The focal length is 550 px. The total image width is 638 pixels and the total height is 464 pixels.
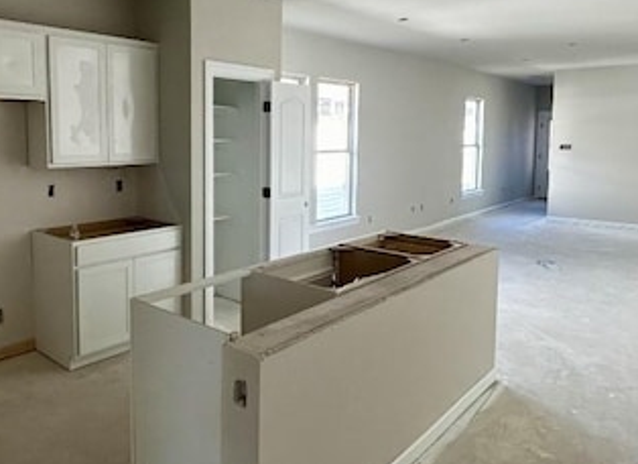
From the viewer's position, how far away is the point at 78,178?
12.9 ft

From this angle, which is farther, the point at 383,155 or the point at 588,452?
the point at 383,155

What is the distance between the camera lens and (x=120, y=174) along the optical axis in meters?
4.23

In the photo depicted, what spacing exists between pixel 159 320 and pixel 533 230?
26.6 ft

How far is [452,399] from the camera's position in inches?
126

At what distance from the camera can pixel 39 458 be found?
262 cm

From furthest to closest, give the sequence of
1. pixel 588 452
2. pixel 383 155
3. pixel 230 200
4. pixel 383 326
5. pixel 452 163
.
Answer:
pixel 452 163 > pixel 383 155 > pixel 230 200 > pixel 588 452 > pixel 383 326

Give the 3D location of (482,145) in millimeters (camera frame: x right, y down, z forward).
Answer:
(2989, -1682, 10699)

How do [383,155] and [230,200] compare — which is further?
[383,155]

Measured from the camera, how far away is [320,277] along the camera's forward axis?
3.24 meters

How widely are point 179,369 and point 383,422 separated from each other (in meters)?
0.95

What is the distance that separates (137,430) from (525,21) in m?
5.25

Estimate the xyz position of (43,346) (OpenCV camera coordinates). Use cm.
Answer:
(-198, 81, 376)

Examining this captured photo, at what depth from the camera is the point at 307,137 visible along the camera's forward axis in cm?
505

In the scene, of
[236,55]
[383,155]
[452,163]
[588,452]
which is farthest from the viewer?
[452,163]

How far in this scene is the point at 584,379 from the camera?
3875mm

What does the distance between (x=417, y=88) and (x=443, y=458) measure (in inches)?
247

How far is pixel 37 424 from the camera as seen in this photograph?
2910 mm

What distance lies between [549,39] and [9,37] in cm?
599

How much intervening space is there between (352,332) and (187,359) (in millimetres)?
642

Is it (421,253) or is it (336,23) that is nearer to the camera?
(421,253)

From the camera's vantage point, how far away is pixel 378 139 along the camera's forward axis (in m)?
7.48

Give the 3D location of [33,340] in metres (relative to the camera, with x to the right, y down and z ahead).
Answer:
(-2.09, 0.78, 3.82)
